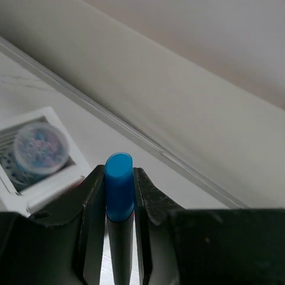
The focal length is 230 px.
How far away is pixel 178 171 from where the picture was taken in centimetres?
56.2

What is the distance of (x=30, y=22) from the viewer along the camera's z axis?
1.473 ft

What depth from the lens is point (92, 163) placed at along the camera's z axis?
0.45 m

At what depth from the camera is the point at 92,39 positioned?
42.0cm

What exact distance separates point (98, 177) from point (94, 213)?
2.4 centimetres

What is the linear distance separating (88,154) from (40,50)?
0.26m

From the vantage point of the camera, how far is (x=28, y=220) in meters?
0.04

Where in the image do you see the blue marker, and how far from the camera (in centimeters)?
(118, 169), 12.8 centimeters

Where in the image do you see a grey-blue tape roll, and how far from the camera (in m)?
(41, 146), 0.262 m

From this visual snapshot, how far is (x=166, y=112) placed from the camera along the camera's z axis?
1.610ft

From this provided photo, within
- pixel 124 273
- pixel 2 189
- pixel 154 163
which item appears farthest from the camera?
pixel 154 163

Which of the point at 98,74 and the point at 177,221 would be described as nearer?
the point at 177,221

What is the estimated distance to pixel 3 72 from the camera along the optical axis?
16.68 inches

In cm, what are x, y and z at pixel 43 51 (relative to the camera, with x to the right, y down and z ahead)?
(-21.4, -19.6, 49.1)

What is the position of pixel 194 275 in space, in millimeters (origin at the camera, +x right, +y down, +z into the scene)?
(7, 18, 32)

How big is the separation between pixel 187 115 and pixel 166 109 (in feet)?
0.14

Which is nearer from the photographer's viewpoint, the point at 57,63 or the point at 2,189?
the point at 2,189

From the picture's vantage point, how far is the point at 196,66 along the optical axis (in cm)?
38.8

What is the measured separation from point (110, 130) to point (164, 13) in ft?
0.81
